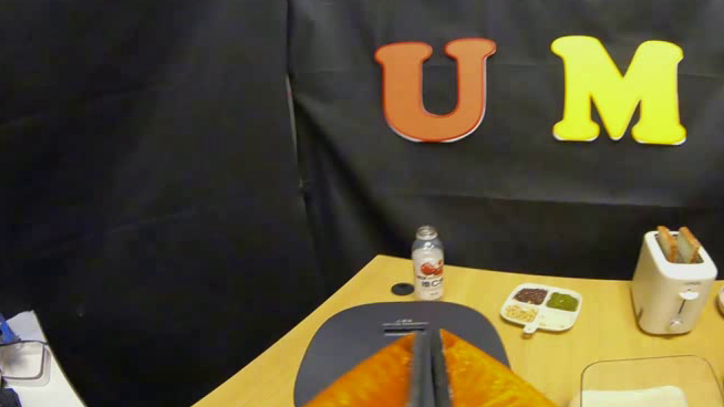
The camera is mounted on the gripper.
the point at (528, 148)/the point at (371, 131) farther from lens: point at (371, 131)
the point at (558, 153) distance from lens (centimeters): 73
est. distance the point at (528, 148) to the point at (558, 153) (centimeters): 7
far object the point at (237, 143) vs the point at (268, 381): point at (237, 143)
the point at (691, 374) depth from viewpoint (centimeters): 30
